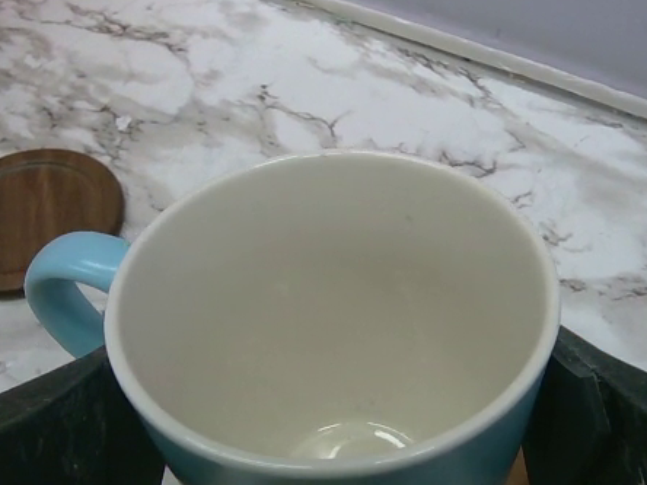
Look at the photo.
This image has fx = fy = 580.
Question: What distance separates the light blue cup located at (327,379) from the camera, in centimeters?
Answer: Close to 16 cm.

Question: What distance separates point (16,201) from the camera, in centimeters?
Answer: Close to 29 cm.

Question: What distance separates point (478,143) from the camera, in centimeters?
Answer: Close to 32 cm.

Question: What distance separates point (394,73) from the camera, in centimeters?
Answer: Close to 36 cm.

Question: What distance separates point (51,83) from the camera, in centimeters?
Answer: Close to 36 cm.

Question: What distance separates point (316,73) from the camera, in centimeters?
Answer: Close to 36 cm.

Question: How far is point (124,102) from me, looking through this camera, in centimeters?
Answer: 35 cm or so.

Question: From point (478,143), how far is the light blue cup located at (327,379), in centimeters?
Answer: It's about 21 cm.

